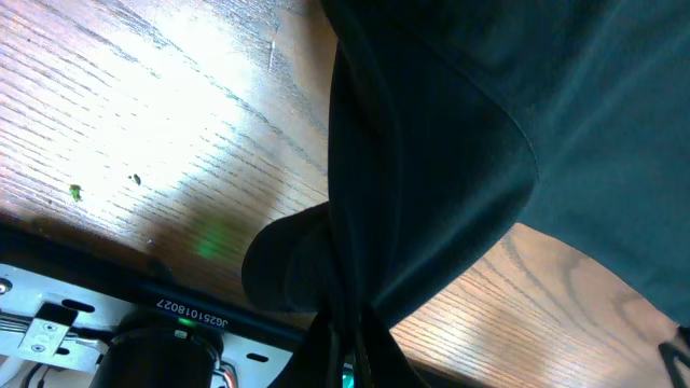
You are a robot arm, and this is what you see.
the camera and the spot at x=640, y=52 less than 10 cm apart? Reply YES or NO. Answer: NO
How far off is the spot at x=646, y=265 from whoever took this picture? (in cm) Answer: 30.3
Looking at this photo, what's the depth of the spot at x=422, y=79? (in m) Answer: 0.183
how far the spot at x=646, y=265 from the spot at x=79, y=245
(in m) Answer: 0.432
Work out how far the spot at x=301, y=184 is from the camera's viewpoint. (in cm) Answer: 20.8
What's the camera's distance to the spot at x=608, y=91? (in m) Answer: 0.216
